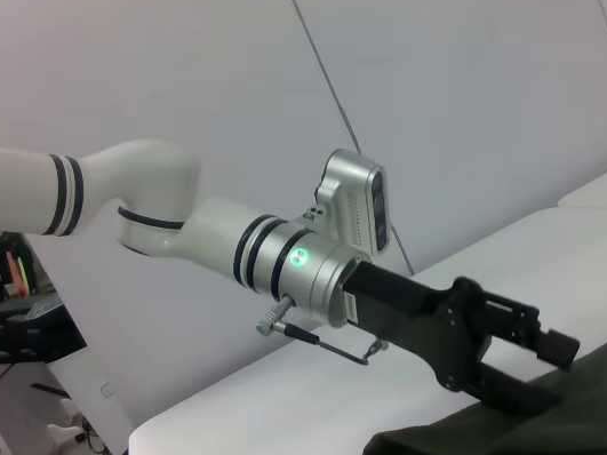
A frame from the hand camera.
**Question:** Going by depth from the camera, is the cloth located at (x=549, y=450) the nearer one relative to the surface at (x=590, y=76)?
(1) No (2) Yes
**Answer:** (2)

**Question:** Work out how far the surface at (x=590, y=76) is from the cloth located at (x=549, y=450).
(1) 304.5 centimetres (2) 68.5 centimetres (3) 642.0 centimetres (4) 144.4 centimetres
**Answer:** (2)

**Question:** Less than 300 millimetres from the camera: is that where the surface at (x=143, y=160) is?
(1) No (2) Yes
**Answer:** (1)

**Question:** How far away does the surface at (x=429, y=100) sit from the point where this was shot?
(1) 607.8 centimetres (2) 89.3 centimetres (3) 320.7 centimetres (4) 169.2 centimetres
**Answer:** (2)

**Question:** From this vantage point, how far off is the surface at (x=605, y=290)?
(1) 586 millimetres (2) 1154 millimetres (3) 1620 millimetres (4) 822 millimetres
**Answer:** (1)

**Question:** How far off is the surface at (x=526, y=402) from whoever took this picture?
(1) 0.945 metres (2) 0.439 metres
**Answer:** (2)

